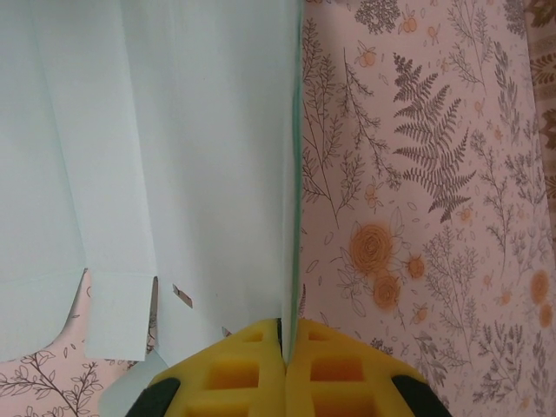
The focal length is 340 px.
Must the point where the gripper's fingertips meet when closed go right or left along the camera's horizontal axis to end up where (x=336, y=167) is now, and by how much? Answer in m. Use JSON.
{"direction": "right", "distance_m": 0.042}

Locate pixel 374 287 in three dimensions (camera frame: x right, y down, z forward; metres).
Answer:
(0.079, 0.066, 0.283)

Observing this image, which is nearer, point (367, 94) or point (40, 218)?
point (40, 218)

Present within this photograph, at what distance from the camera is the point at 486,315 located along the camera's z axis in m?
0.354

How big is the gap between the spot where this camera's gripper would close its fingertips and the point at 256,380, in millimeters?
23

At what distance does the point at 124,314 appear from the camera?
186 millimetres

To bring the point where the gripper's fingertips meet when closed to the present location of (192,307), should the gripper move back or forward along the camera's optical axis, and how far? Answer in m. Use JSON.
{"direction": "forward", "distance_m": 0.073}

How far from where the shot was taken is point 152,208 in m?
0.186

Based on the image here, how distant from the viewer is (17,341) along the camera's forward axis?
0.173 meters

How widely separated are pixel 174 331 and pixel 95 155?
0.103 m

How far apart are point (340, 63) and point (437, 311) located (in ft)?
0.787

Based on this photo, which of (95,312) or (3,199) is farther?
(95,312)

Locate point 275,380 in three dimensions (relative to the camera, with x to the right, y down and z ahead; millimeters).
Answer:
(-1, 32, 62)

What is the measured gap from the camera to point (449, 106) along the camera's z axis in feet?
1.034

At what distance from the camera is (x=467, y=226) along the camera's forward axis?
33.4 centimetres

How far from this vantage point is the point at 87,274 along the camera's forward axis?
0.606ft

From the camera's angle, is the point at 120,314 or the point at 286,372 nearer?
the point at 286,372

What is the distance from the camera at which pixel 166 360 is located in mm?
195

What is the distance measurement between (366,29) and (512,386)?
0.413 meters

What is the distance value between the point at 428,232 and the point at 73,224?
278mm

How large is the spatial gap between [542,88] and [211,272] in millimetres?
455

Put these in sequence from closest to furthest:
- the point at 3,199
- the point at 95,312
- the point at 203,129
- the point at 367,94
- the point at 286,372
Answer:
the point at 286,372, the point at 203,129, the point at 3,199, the point at 95,312, the point at 367,94

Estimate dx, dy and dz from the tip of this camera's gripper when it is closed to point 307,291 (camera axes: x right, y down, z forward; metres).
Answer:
(0.019, 0.026, 0.160)

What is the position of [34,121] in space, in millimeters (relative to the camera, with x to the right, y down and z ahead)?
(-122, -43, 166)

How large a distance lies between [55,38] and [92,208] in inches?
3.39

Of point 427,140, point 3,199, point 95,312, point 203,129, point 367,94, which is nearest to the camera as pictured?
point 203,129

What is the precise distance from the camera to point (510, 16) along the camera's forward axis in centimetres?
35.1
